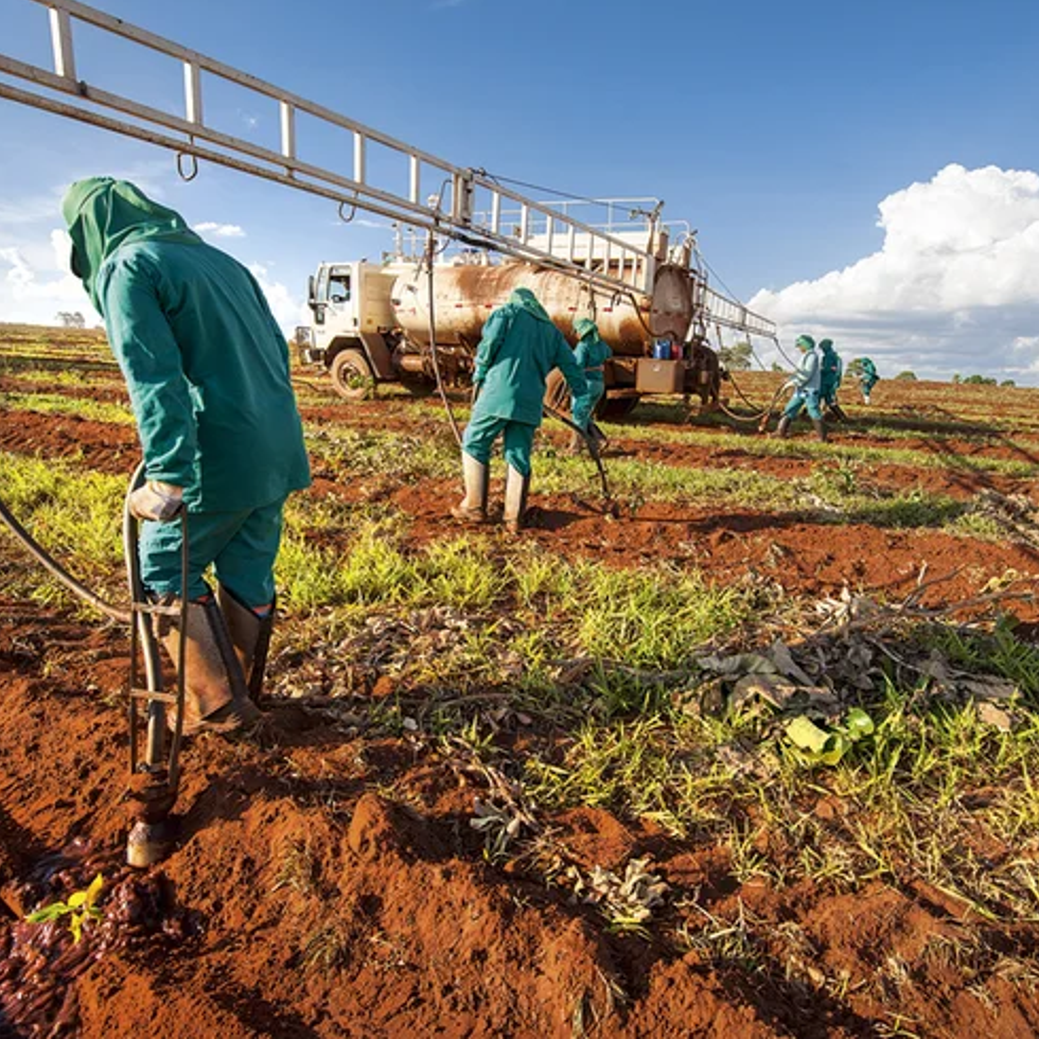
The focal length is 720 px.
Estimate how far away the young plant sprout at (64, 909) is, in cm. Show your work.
Opposite edges: (25, 921), (105, 878)
Real span ≈ 23.0 cm
Apparent span = √((105 - 25)² + (921 - 878)²) = 91 px
Distance = focal length · real span / apparent span = 720 · 23.0 / 91 = 182.0 cm
